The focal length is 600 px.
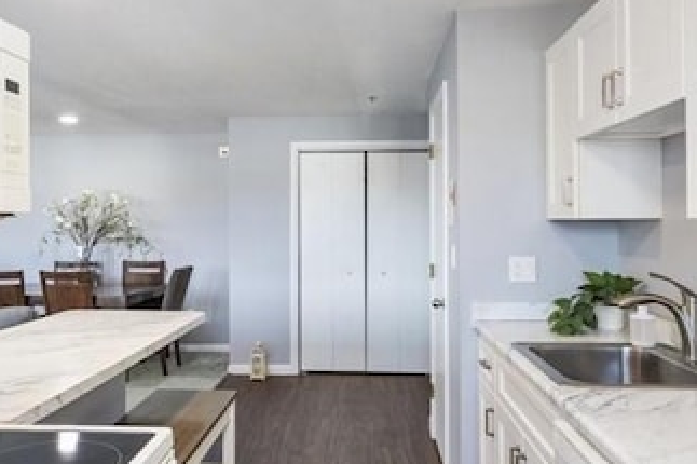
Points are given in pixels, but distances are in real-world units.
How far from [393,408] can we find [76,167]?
4.48 metres

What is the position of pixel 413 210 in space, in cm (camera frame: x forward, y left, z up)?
(541, -57, 18)

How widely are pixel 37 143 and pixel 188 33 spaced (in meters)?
4.35

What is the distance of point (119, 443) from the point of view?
48.1 inches

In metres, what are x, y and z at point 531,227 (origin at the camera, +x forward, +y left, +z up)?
(2.73, -0.82, 0.01)

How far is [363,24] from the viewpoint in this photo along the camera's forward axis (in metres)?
3.03

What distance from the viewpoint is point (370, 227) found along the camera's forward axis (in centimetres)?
543

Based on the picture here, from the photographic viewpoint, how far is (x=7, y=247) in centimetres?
662

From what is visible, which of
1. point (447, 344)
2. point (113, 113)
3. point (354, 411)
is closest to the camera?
point (447, 344)

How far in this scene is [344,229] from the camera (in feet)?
17.9

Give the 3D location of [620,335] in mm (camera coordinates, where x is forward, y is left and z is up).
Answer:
(2368, -1051, -408)

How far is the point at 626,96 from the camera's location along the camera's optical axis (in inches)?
75.6

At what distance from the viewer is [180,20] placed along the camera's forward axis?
292cm

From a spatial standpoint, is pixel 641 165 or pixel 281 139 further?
pixel 281 139

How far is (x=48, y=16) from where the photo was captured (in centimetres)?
284

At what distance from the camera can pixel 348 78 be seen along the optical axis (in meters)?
4.13

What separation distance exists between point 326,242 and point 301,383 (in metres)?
1.27

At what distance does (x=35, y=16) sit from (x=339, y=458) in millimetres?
2844

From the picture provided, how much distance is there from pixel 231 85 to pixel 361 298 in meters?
2.24

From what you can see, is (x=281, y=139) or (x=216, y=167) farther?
(x=216, y=167)

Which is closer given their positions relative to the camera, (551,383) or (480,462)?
(551,383)

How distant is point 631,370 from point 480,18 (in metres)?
1.64

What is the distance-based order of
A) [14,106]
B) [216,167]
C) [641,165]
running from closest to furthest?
1. [14,106]
2. [641,165]
3. [216,167]
